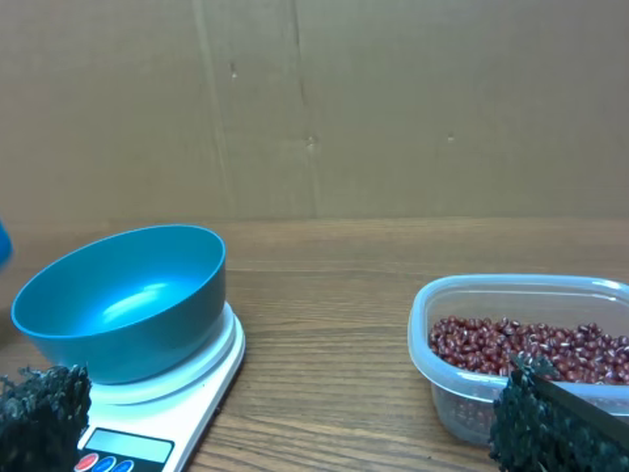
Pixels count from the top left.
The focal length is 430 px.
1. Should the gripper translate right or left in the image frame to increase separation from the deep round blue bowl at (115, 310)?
right
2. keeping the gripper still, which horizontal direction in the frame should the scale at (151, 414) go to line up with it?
right
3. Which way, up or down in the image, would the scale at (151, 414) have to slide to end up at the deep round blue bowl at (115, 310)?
up
